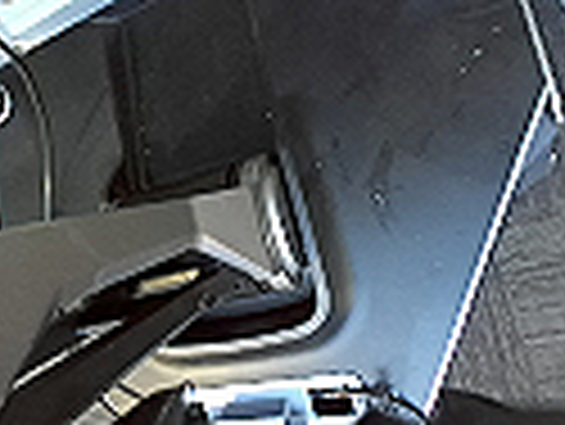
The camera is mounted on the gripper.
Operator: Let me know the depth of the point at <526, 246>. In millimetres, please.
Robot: It's about 645 mm away.
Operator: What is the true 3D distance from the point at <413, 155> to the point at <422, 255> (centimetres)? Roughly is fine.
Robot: Roughly 10 cm in a straight line.
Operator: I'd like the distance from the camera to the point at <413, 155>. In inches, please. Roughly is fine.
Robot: Looks like 16 in.
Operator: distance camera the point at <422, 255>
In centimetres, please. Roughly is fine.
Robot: Close to 39 cm.
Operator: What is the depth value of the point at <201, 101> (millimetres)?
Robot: Close to 479 mm.
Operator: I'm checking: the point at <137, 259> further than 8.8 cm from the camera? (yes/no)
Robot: yes
